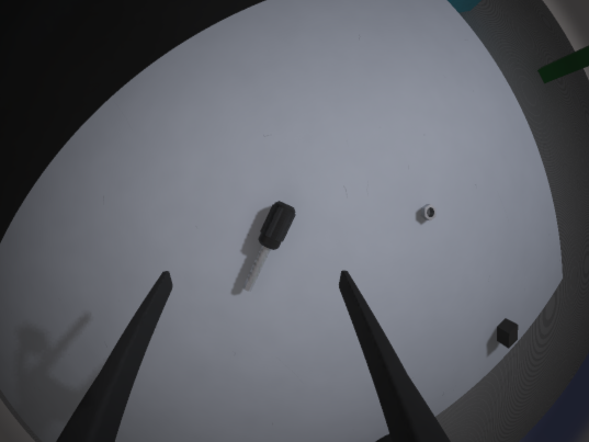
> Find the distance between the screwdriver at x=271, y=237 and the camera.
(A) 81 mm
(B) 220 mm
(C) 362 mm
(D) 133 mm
B
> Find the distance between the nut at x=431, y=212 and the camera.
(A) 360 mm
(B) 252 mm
B
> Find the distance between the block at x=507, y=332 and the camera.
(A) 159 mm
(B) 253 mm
B
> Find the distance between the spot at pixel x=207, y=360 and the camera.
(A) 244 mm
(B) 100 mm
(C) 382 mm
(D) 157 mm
A
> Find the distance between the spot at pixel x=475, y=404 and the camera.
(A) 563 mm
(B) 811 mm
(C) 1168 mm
C
